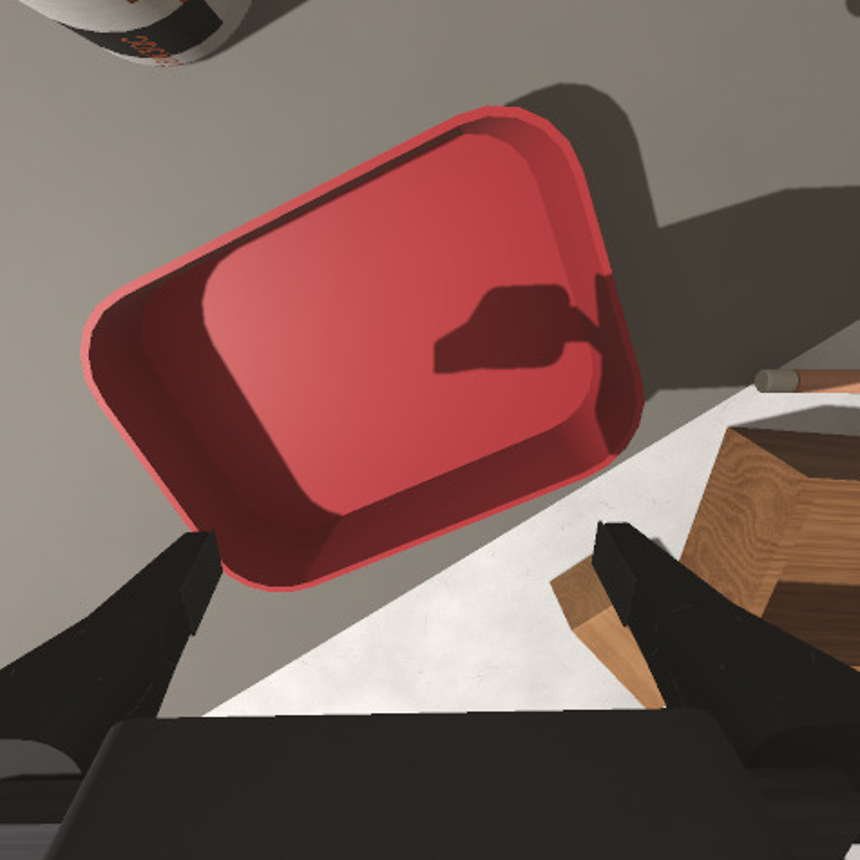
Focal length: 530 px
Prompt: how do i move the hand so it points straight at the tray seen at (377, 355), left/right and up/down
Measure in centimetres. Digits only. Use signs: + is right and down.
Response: -0.9, -1.6

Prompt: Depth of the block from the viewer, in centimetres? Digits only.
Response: 21.4

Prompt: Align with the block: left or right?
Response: right

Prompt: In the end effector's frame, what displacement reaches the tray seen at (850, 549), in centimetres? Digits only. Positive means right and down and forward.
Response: 20.3, 7.6, 9.5

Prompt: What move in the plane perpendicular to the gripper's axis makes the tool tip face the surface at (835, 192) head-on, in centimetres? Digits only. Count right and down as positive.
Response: 14.9, -7.1

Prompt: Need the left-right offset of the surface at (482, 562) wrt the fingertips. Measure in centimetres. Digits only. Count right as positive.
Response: 3.7

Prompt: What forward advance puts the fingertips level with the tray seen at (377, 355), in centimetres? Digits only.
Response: 9.1

